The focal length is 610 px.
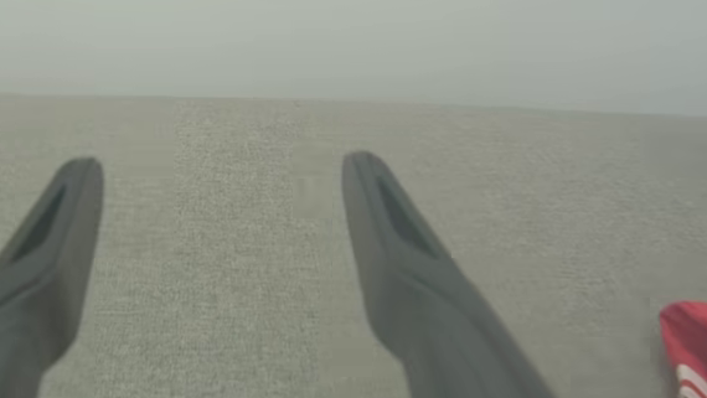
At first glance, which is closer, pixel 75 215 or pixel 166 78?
pixel 75 215

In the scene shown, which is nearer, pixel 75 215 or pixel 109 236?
pixel 75 215

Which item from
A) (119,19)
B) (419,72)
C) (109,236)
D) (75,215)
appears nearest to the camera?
(75,215)

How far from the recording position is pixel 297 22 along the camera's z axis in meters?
0.572

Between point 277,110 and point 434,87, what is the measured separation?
272 mm

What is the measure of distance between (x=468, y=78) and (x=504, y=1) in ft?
0.278

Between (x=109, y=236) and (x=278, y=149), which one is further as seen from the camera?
(x=278, y=149)

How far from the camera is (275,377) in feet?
0.769

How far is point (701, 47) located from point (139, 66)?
586 mm

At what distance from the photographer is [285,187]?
1.096 feet

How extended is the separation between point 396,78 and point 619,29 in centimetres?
23.2

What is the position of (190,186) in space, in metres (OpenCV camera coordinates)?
(-0.088, -0.007, 0.321)

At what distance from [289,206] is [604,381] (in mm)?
157

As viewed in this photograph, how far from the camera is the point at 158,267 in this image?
268 millimetres

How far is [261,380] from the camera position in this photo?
0.762 ft

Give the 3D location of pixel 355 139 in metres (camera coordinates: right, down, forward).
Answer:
(0.000, -0.039, 0.393)

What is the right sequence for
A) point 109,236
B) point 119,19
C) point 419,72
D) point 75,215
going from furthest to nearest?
1. point 419,72
2. point 119,19
3. point 109,236
4. point 75,215

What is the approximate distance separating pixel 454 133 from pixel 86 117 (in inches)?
9.66

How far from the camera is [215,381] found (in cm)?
22.7

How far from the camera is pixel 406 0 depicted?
58.3 cm

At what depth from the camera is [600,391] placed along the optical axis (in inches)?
10.16

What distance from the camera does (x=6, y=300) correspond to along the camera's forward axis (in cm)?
6.8

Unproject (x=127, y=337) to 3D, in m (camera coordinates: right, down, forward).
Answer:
(-0.089, 0.055, 0.234)
